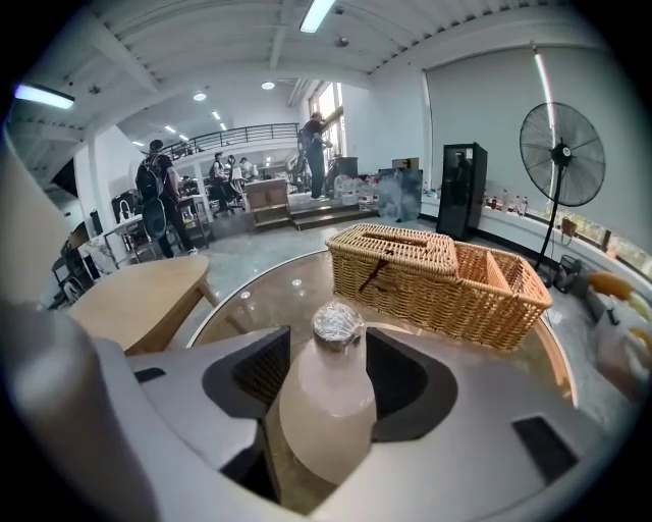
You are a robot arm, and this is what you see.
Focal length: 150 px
Input: i need the depth for the wicker basket at 448,274
Options: 0.10 m | 0.16 m | 0.06 m
Output: 0.16 m
Input: Identify the one closer to the camera: the spot at pixel 429,212 or the spot at pixel 253,260.
Options: the spot at pixel 429,212 | the spot at pixel 253,260
Output: the spot at pixel 253,260
Input: depth from camera for the spot at pixel 347,146
Options: 8.61 m | 3.93 m
Output: 3.93 m
Input: Please verify whether the lens is less than 0.4 m from the spot at pixel 391,275.
Options: Yes | No
Output: Yes
